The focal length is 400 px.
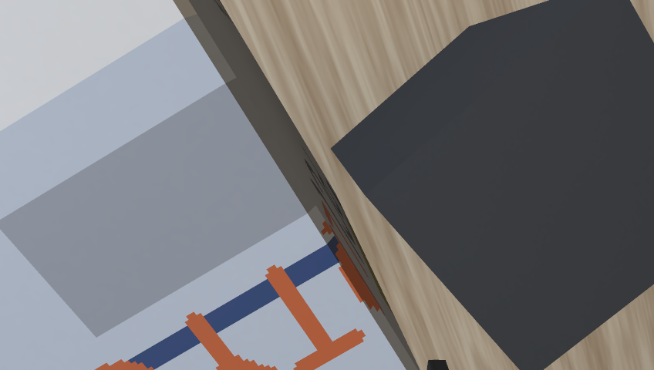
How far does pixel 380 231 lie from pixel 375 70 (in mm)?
41

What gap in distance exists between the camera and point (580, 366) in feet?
0.40

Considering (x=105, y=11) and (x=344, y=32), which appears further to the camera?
(x=344, y=32)

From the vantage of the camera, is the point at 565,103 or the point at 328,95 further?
the point at 328,95

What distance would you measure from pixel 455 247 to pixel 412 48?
0.179ft

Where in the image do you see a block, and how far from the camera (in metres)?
(524, 170), 0.058 metres

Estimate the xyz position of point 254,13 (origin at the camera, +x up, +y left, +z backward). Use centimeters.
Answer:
(3.8, 1.6, -8.9)

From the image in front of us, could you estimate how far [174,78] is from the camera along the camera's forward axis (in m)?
0.03

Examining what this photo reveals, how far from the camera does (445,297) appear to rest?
4.40 inches

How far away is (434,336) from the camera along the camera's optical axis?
114 millimetres

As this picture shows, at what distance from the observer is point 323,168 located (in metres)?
0.10

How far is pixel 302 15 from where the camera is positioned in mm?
90

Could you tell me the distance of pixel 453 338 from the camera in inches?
4.54

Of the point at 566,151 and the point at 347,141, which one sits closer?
the point at 566,151

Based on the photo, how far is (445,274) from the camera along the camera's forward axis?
60mm

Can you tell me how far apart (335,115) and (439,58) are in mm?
27

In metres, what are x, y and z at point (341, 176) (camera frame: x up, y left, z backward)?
(0.002, -0.004, -0.100)
